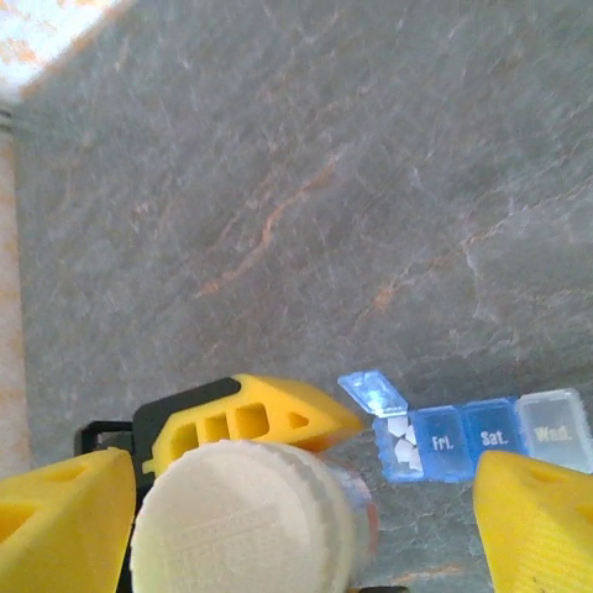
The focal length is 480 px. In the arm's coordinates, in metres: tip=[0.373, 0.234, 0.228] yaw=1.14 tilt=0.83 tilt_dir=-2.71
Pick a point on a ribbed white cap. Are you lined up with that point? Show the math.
Ribbed white cap: at (239, 525)
Where the gripper would land, going straight down: (305, 474)
Offset right in the picture: about -0.009 m
Offset up in the picture: about -0.010 m
Picture right, in the arm's axes = (cos(yaw), sin(yaw)) = (cos(1.14), sin(1.14)) = (0.418, 0.909)
Picture up, in the arm's axes = (-sin(yaw), cos(yaw)) = (-0.909, 0.418)
Move = offset right * picture right + offset up * picture up = -0.009 * (0.418, 0.909) + (-0.010) * (-0.909, 0.418) = (0.005, -0.012) m
New position = tip + move = (0.373, 0.234) + (0.005, -0.012) = (0.378, 0.222) m
Distance to move = sqrt(0.005^2 + (-0.012)^2) = 0.013 m
Lined up (within 0.02 m)? 0.013 < 0.02, so yes
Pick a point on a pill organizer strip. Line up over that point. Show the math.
Pill organizer strip: at (466, 437)
Where the gripper would land, going straight down: (305, 474)
Offset right in the picture: about -0.039 m (as if seen from straight overhead; perspective puts the point's pixel right of the landing spot)
Offset up in the picture: about -0.035 m (as if seen from straight overhead; perspective puts the point's pixel above the landing spot)
Picture right, in the arm's axes = (cos(yaw), sin(yaw)) = (cos(1.14), sin(1.14)) = (0.418, 0.909)
Picture up, in the arm's axes = (-sin(yaw), cos(yaw)) = (-0.909, 0.418)
Move = offset right * picture right + offset up * picture up = -0.039 * (0.418, 0.909) + (-0.035) * (-0.909, 0.418) = (0.016, -0.050) m
New position = tip + move = (0.373, 0.234) + (0.016, -0.050) = (0.389, 0.184) m
Distance to move = sqrt(0.016^2 + (-0.050)^2) = 0.052 m
Lined up before the move (within 0.02 m)? 0.052 >= 0.02, so no
